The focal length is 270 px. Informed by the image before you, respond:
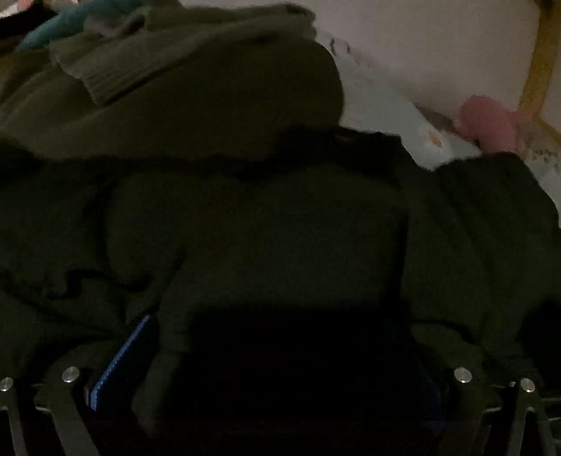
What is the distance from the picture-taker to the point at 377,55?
83.0 centimetres

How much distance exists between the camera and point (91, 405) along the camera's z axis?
0.049 m

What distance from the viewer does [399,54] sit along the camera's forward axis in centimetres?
81.6

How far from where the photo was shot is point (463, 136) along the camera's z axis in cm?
64.0

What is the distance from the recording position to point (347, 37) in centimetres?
79.0

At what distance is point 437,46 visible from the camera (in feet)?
2.544

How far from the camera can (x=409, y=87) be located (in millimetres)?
902

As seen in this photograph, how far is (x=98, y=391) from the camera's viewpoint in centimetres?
5.4

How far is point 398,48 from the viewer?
0.800 metres
